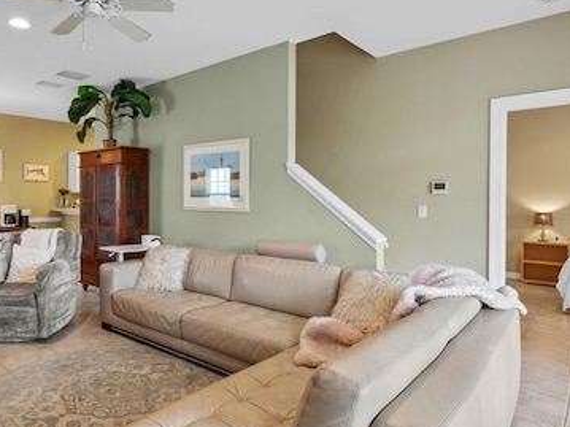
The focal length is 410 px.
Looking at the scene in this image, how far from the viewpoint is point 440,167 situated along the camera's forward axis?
4112mm

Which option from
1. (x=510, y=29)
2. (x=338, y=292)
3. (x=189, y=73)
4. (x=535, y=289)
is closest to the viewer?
(x=338, y=292)

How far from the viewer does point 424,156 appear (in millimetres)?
4190

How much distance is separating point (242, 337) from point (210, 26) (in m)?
2.45

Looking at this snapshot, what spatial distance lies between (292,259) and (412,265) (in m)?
1.45

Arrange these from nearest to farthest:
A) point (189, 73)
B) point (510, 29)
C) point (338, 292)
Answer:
point (338, 292) → point (510, 29) → point (189, 73)

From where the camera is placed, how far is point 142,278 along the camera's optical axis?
3598 mm

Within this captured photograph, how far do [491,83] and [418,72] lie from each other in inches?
24.4

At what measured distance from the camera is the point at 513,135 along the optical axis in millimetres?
7252

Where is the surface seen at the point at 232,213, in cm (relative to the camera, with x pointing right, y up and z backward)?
(-57, 1, -420)

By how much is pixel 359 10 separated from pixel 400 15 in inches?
13.6

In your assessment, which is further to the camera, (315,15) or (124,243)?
(124,243)

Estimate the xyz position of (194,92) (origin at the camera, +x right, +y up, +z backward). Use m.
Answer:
(-1.03, 1.36, -4.42)

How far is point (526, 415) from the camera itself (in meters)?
2.83

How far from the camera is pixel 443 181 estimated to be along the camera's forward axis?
161 inches

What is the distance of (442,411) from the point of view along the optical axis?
129cm

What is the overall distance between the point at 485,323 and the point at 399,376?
0.89 metres

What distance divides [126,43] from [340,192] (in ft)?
8.97

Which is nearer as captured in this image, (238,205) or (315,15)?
(315,15)

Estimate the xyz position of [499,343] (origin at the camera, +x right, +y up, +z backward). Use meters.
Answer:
(0.82, -0.51, -1.91)

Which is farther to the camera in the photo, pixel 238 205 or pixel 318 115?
pixel 318 115

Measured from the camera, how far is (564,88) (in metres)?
3.59

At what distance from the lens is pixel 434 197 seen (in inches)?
164
